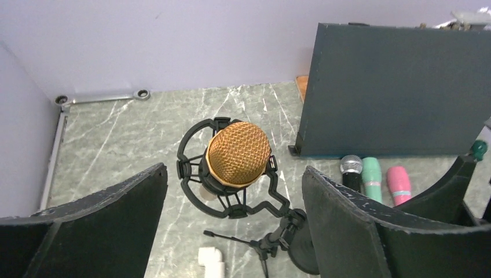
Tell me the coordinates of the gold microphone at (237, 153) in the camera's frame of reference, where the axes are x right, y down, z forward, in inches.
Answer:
(-0.2, 0.4, 6.9)
